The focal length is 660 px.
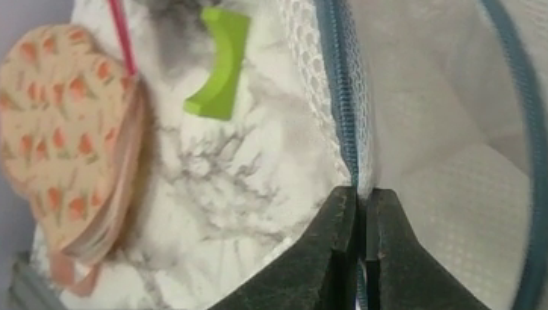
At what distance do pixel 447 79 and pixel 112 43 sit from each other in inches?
22.22

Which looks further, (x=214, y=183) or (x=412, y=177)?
(x=214, y=183)

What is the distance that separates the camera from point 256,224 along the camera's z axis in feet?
1.44

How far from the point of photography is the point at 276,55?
17.18 inches

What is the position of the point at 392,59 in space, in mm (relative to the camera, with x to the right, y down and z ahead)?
(26, -21, 141)

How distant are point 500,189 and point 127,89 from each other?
0.46 metres

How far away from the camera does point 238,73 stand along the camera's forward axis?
47.0cm

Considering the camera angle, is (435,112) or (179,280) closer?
(435,112)

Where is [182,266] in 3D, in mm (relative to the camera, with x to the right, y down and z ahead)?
(-66, 83, 516)

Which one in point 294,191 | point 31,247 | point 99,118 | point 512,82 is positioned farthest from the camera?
point 31,247

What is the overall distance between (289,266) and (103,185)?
19.52 inches

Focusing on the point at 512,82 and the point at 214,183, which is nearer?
the point at 512,82

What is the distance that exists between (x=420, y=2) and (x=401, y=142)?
0.102ft

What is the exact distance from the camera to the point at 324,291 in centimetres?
9.0

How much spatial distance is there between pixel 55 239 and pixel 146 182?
0.12 m

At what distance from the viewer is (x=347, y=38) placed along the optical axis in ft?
0.45

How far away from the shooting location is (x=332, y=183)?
380mm

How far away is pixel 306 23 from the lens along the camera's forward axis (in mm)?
155

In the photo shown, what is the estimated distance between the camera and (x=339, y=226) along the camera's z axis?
4.64 inches

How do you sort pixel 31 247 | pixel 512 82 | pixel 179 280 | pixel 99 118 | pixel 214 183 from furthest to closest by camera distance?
pixel 31 247 → pixel 99 118 → pixel 179 280 → pixel 214 183 → pixel 512 82

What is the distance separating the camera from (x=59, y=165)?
26.11 inches

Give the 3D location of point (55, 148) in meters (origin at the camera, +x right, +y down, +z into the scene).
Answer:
(-0.205, -0.007, 0.676)

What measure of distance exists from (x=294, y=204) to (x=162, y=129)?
0.19 metres
